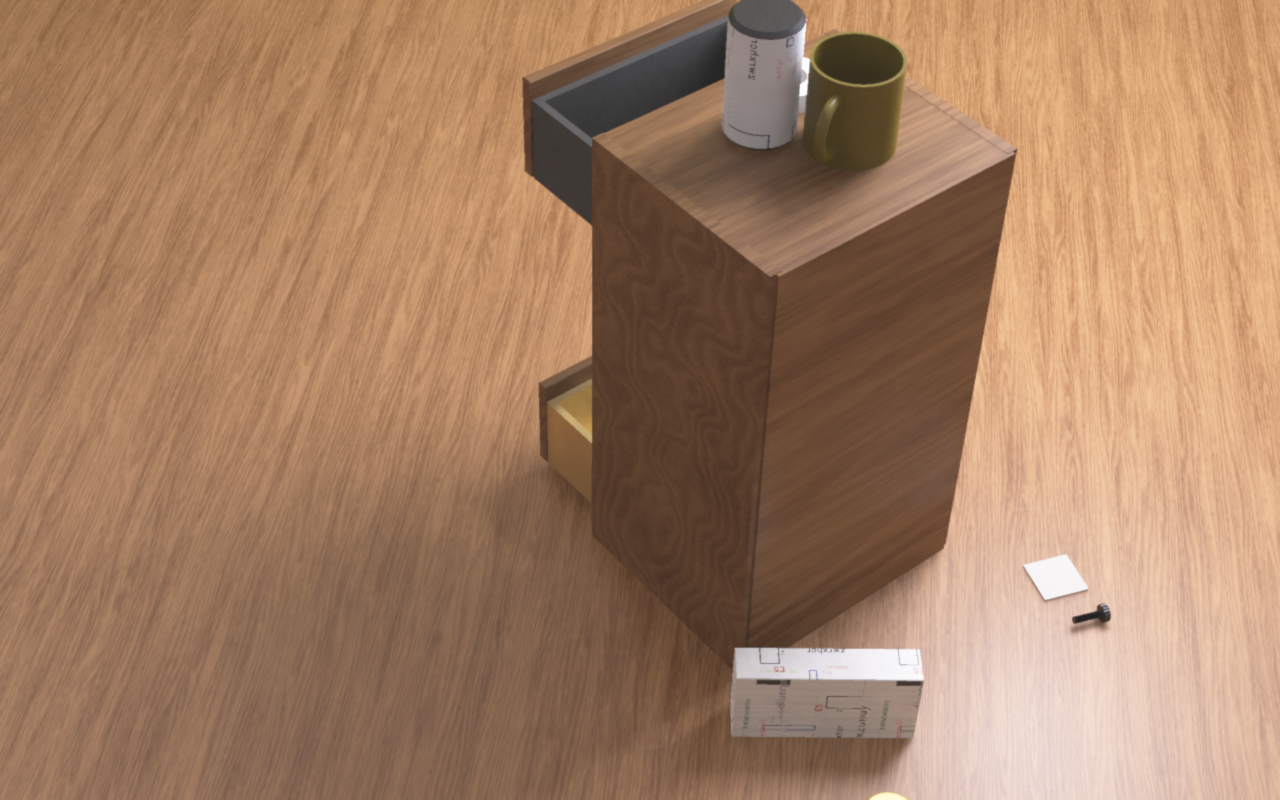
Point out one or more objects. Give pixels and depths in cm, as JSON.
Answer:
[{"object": "mug", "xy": [854, 111], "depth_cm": 170.3}, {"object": "bolt", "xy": [1099, 614], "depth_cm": 204.5}]

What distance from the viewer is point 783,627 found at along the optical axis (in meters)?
1.992

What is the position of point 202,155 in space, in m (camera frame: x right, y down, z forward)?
(-0.563, -0.315, 2.596)

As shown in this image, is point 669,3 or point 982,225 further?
point 669,3

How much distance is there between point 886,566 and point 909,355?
29.9cm

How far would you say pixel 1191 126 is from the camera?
2.680m

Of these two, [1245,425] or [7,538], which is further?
[1245,425]

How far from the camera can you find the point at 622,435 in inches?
77.67

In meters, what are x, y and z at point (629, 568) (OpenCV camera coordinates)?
(-0.011, 0.175, 2.090)

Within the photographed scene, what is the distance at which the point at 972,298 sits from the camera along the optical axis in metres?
1.864

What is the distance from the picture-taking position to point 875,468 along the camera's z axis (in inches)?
75.94

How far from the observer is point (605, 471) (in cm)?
203.7

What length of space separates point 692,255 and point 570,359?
62.1 cm

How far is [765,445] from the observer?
1.776 meters

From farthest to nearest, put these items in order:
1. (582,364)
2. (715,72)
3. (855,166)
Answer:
(582,364) > (715,72) > (855,166)

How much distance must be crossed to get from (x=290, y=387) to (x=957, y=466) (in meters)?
0.763

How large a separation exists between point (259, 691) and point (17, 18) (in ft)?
4.191

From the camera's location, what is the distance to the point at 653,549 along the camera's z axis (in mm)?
2026
